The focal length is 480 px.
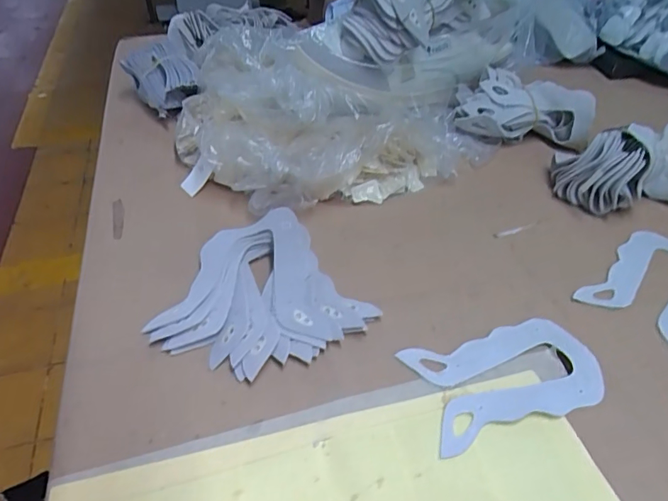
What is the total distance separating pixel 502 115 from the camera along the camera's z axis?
0.522m

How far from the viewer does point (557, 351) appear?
1.125 feet

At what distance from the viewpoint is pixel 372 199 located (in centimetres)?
46.8

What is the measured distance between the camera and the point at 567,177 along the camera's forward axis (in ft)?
1.498

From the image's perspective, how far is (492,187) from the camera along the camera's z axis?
1.590 feet

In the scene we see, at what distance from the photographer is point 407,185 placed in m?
0.479

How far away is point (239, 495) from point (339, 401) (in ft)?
0.273

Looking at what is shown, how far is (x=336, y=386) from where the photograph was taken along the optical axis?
0.328 m

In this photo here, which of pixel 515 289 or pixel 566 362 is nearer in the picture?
pixel 566 362

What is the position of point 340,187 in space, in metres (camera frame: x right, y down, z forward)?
(0.006, -0.060, 0.462)

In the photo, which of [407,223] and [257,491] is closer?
[257,491]

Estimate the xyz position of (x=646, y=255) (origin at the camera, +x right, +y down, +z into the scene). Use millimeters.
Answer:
(269, 4, 413)

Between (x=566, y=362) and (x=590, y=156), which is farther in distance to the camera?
(x=590, y=156)

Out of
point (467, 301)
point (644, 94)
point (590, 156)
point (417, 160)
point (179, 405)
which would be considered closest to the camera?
point (179, 405)

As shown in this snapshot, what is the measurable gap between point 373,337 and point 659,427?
192 millimetres

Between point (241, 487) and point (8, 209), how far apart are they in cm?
177.7

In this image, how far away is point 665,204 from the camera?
18.35 inches

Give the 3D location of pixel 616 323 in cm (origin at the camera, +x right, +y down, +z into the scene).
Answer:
(21.6, 5.6, 36.6)

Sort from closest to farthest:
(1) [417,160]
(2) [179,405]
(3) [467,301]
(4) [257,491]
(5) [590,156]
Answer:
(4) [257,491] < (2) [179,405] < (3) [467,301] < (5) [590,156] < (1) [417,160]

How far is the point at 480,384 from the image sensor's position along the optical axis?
331 mm

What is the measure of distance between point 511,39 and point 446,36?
0.319 ft

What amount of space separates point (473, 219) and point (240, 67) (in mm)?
302

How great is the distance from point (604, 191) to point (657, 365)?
168mm
